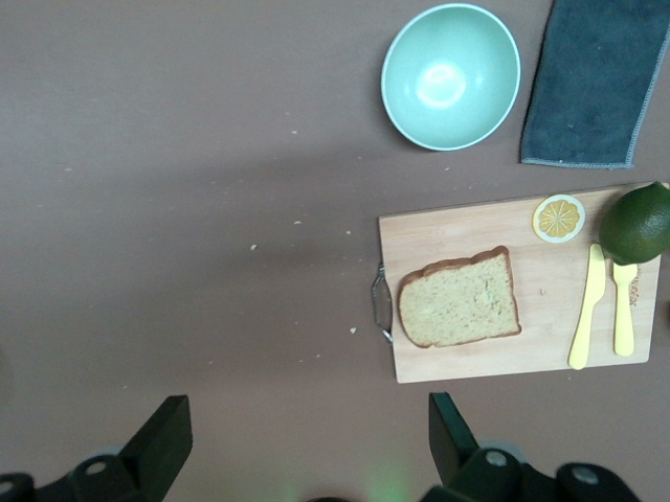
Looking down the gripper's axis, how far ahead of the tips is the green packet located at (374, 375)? The camera can't see the green packet from here.
